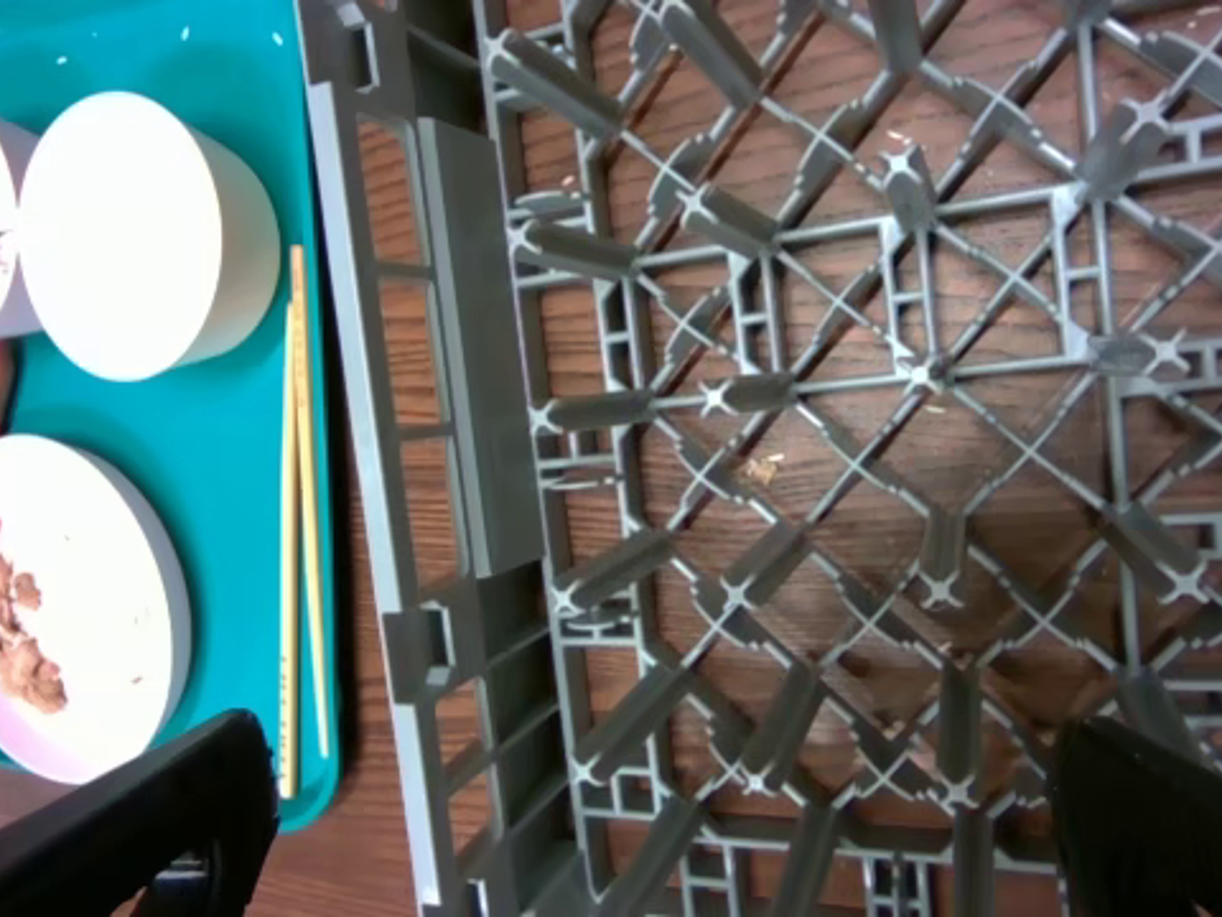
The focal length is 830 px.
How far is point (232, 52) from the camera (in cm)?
37.6
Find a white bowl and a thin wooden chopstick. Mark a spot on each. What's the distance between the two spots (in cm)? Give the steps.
White bowl: pixel (146, 212), depth ≈ 34.3 cm
Thin wooden chopstick: pixel (299, 266), depth ≈ 36.8 cm
Gap across the image ≈ 5.7 cm
Depth gap = 36.8 - 34.3 = 2.5 cm
Total distance = sqrt(gap across the image^2 + depth gap^2) = sqrt(5.7^2 + 2.5^2) = 6.2 cm
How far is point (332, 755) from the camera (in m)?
0.385
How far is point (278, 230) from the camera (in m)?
0.370
